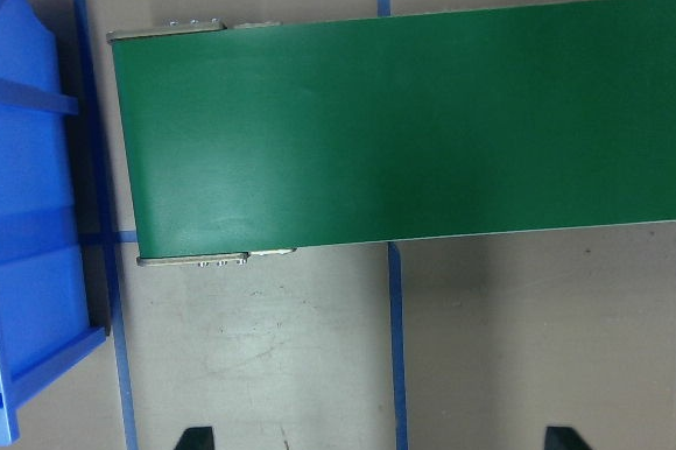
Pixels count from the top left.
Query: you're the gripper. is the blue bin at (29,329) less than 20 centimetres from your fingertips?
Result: no
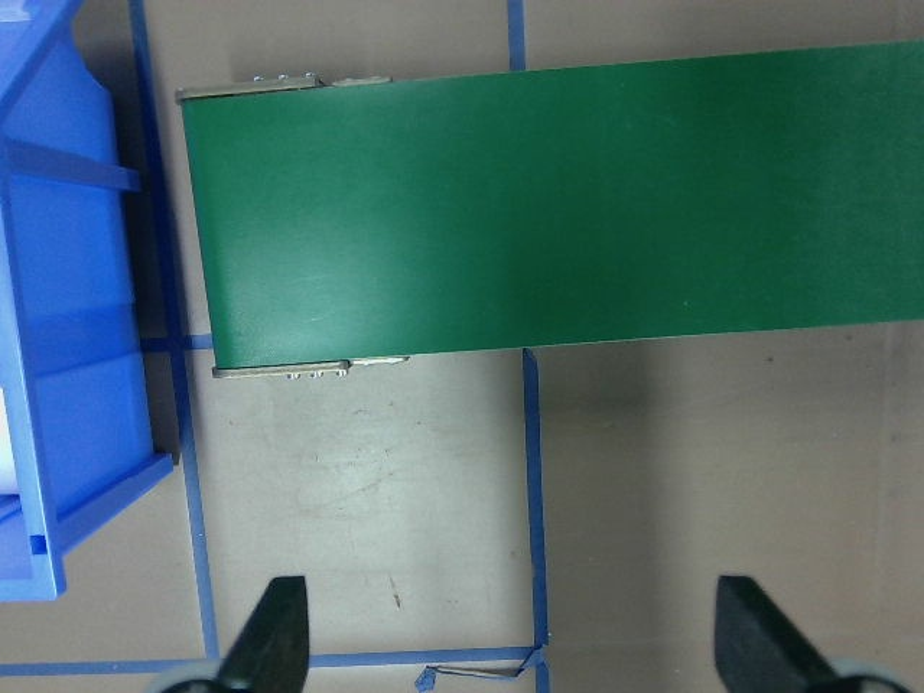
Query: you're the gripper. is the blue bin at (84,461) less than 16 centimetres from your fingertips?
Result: no
